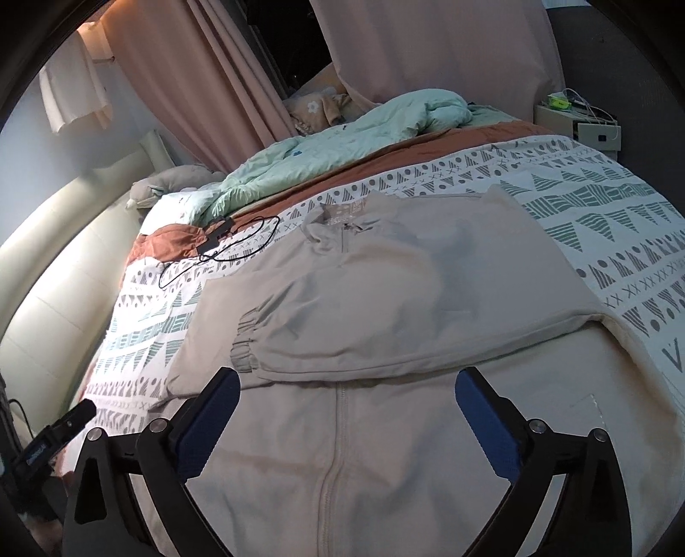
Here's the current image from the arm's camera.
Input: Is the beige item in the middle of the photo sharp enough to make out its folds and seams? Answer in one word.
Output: Yes
Input: Along the viewing direction, how far away is point (373, 282)? (Unit: inches)
Output: About 14 inches from the camera.
Input: Say which is more distant from the camera: the jacket @ (406, 277) or point (191, 178).
Output: Point (191, 178) is more distant.
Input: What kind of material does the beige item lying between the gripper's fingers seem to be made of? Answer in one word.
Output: Fabric
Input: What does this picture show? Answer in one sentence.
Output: A two-fingered gripper is held over a beige garment laid out on a bed with a patterned sheet, with a mint-green blanket and pink curtains behind it.
Input: Work out how far point (542, 287) is from the camera's viewpoint. (Unit: inches)
Output: That's 10 inches.
Input: distance from camera to the zipper @ (336, 465)? (Unit: inches)
Output: Around 8 inches.
